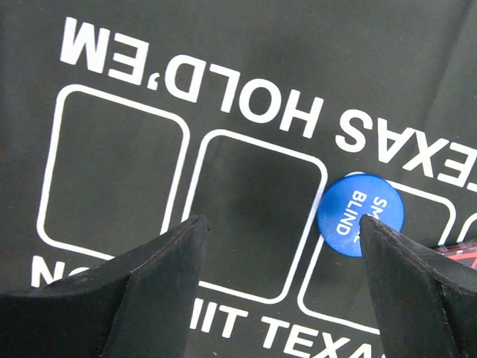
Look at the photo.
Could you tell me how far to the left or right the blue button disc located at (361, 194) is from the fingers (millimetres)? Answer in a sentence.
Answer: Measured left/right from the fingertips, the blue button disc located at (361, 194) sits 44 millimetres to the right.
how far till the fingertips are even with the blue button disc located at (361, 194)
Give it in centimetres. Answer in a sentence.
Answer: In the pointing direction, the distance still to close between the jaws and the blue button disc located at (361, 194) is 3.6 centimetres.
